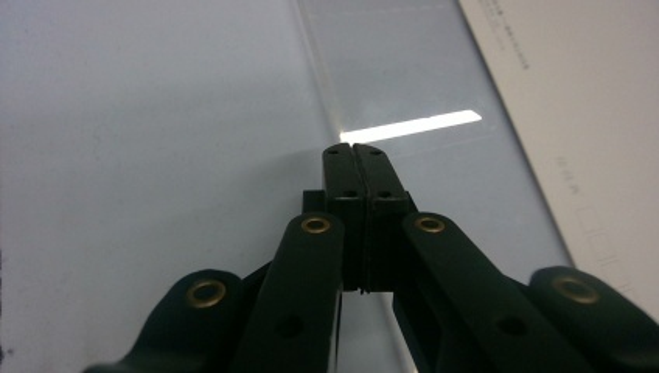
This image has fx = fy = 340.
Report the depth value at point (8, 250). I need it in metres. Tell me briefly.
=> The depth of point (8, 250) is 0.10 m.
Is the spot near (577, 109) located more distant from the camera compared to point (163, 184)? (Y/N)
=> Y.
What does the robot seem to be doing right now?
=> It seems to be reaching toward a clear, flat, shiny item lying on a pale surface.
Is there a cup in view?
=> No, there's no cup in view.
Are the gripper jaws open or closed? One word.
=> Closed
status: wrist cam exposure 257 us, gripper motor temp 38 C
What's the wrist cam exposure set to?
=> 257 us
